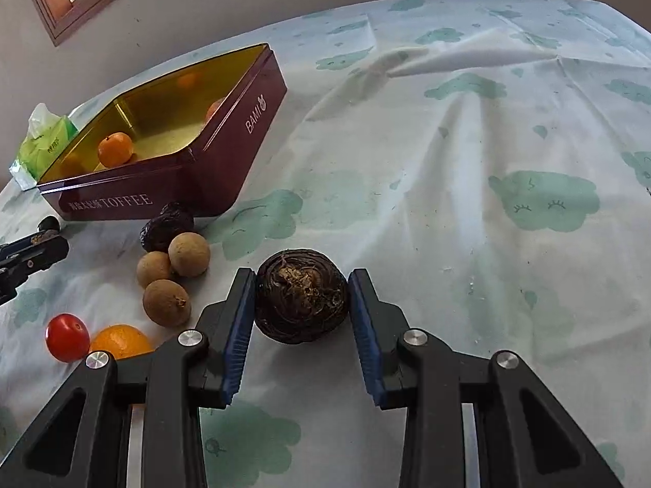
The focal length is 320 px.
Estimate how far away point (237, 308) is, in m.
0.095
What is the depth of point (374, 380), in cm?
7.0
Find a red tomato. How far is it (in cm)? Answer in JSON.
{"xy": [67, 336], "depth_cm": 13.2}
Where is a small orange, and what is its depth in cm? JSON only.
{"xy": [122, 341], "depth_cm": 11.9}
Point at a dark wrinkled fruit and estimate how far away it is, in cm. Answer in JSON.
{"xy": [302, 298], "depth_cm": 10.6}
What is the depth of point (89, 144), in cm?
32.0
